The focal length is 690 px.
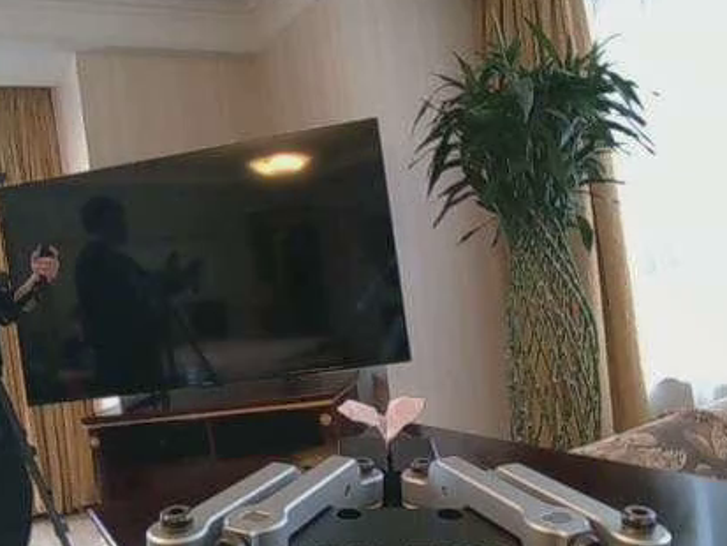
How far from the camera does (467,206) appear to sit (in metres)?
3.13

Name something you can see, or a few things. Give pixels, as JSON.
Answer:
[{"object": "small white paper scrap", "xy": [386, 416]}]

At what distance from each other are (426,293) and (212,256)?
930mm

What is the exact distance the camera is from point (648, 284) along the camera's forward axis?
2.76 m

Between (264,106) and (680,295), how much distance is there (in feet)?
6.99

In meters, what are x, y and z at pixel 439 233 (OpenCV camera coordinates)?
(0.331, -0.171, 3.036)

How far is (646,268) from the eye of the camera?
9.046 ft

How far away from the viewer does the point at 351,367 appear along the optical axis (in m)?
2.67

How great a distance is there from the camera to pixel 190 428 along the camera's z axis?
8.546 feet

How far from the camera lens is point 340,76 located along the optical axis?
2.89 m

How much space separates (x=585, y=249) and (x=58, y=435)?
9.028ft

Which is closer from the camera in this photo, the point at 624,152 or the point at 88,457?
the point at 624,152

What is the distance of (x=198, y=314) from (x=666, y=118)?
76.52 inches

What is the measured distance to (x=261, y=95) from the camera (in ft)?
11.60

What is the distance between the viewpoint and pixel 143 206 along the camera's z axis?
2.75 metres

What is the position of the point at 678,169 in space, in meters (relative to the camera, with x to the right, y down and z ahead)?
(1.171, -0.382, 2.586)
